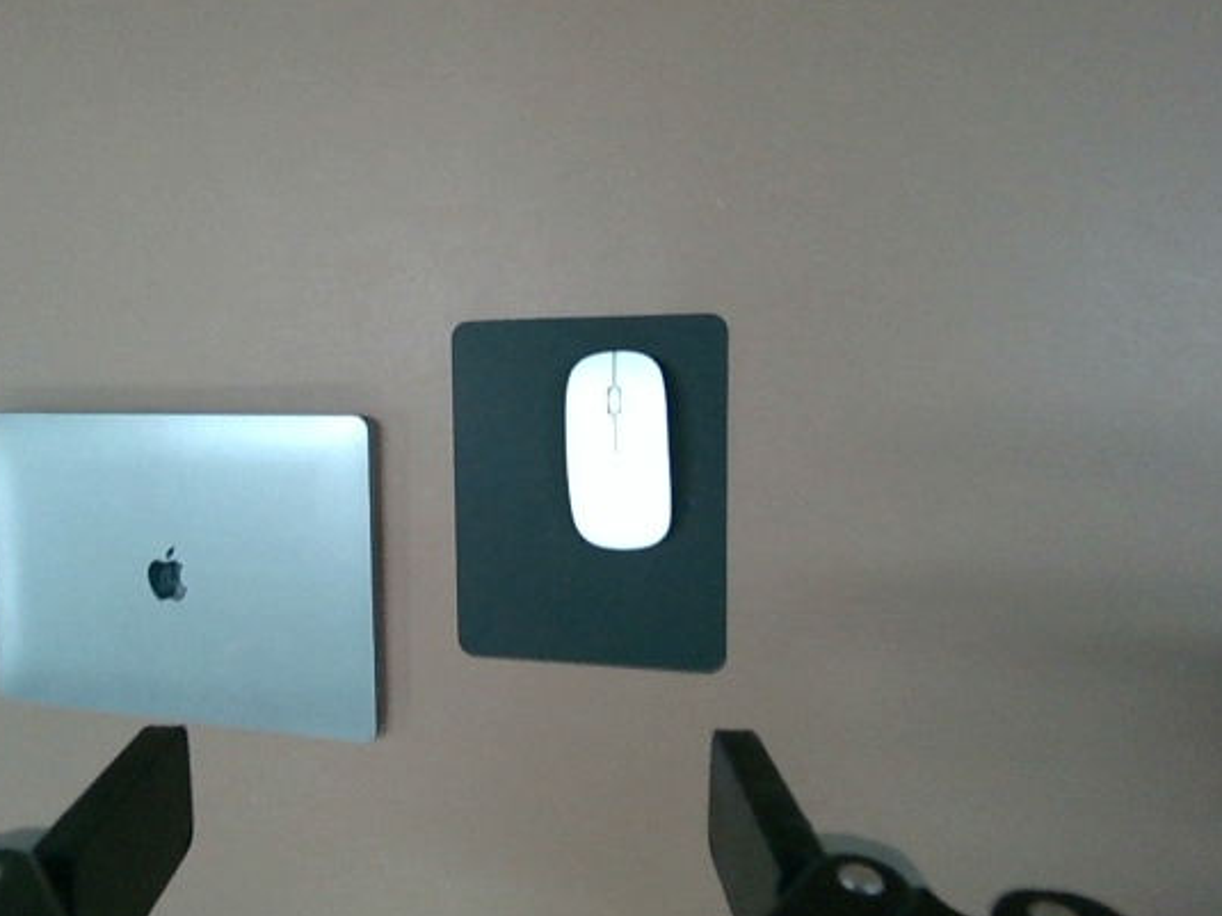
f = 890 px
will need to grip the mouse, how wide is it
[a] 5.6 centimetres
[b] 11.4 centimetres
[a] 5.6 centimetres
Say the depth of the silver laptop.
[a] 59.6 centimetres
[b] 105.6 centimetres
[a] 59.6 centimetres
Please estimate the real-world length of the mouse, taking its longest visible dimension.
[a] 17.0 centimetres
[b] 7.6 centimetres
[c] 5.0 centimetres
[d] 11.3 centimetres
[d] 11.3 centimetres
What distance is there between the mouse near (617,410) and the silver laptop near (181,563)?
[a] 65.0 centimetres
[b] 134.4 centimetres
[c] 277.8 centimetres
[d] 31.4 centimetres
[d] 31.4 centimetres
